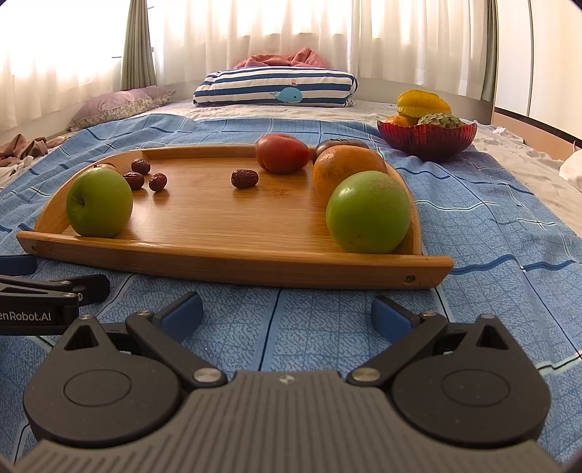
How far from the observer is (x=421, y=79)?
4.196 feet

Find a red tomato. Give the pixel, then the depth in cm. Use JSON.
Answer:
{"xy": [282, 152], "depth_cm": 29.9}

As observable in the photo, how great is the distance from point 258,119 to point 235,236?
0.450 m

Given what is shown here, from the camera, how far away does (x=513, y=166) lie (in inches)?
17.89

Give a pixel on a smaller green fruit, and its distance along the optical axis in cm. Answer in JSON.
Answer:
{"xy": [368, 211], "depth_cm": 15.7}

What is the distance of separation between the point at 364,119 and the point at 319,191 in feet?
2.182

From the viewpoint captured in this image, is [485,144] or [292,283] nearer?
[292,283]

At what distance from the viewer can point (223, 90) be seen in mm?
1031

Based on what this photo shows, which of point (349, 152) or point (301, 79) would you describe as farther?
point (301, 79)

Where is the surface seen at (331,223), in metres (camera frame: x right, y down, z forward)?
(0.028, -0.005, 0.174)

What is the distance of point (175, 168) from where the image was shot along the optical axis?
334mm

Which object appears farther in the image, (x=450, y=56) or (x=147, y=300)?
(x=450, y=56)

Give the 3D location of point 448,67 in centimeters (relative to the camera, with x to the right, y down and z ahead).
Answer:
(96.7, -99.1, 119.8)

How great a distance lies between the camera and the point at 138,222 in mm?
220

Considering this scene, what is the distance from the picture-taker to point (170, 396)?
46 millimetres

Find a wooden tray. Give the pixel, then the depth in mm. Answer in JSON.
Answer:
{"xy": [218, 232], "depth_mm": 208}

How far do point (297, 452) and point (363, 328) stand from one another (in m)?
0.113

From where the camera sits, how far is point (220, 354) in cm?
12.4

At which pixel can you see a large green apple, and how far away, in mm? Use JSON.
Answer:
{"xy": [99, 202], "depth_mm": 166}

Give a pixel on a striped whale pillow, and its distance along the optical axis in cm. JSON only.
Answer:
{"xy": [275, 88], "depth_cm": 98.8}

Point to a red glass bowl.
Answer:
(427, 139)

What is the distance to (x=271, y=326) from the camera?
0.463ft

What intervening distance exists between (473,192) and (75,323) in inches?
14.97
